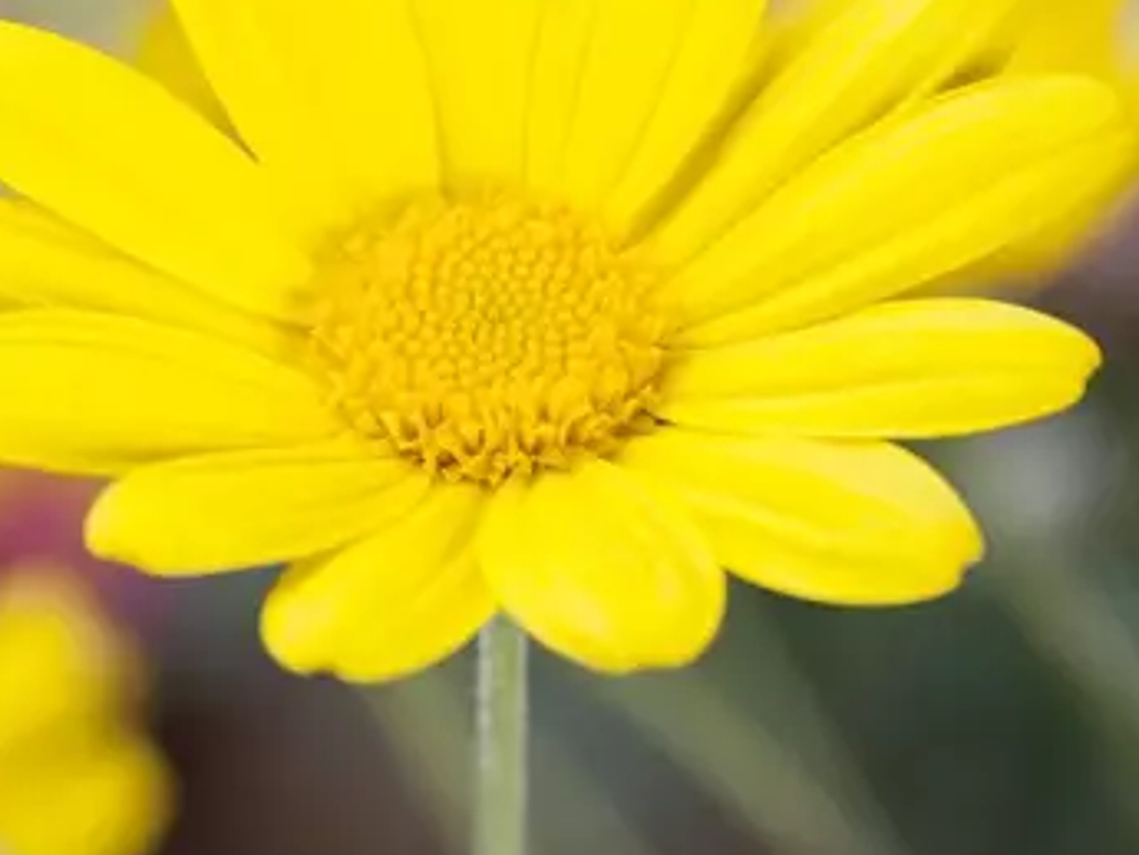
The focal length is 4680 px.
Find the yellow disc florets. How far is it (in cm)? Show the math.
Pixel: (486, 335)
Opposite edges: (315, 311), (661, 361)
Apparent span = √((661 - 315)² + (361 - 311)²) = 350 px
Actual span ≈ 1.3 cm
Distance = focal length · actual span / apparent span = 4680 · 1.3 / 350 = 17.4 cm
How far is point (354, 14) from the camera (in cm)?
17.3
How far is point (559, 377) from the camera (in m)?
0.169
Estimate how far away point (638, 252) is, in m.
0.174
